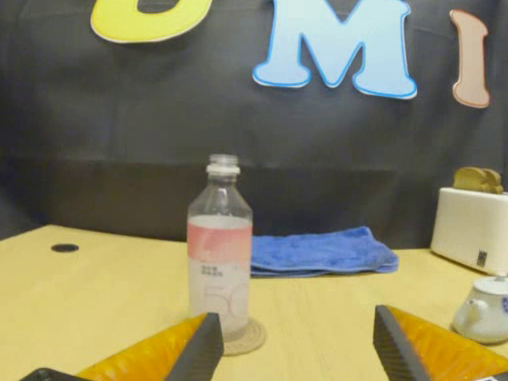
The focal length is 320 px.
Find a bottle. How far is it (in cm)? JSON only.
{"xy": [219, 250], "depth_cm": 27.2}
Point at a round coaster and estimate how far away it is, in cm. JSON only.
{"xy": [247, 338], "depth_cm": 29.9}
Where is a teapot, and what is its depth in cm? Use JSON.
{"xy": [489, 308], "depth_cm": 26.6}
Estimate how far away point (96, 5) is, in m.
0.58
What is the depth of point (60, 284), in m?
0.35
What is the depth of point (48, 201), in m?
0.59
